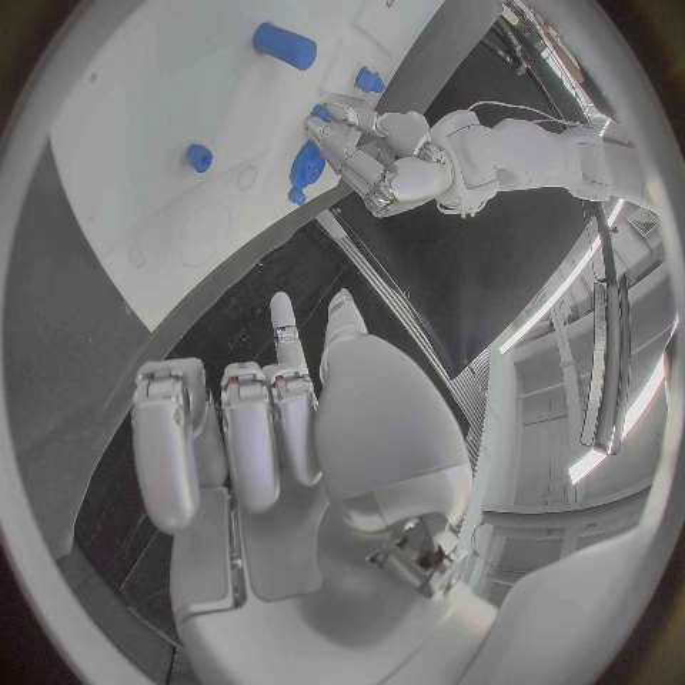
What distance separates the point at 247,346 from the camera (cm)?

72.9 centimetres.

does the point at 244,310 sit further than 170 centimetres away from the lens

No.

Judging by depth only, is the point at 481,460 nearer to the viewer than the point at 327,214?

No.

